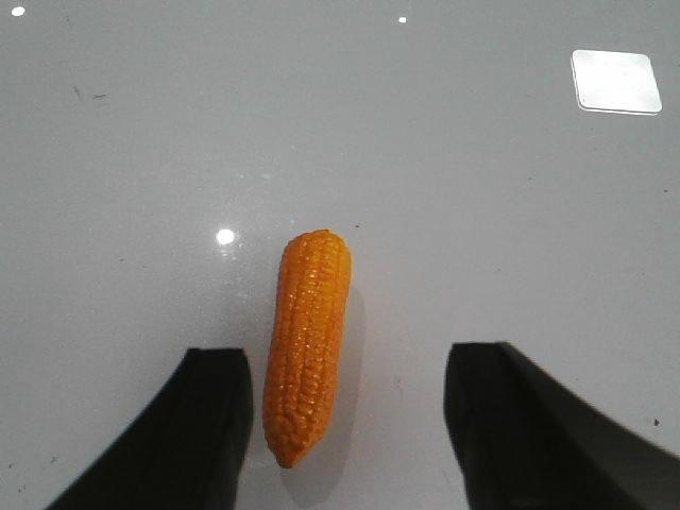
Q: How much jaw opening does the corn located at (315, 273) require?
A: About 39 mm
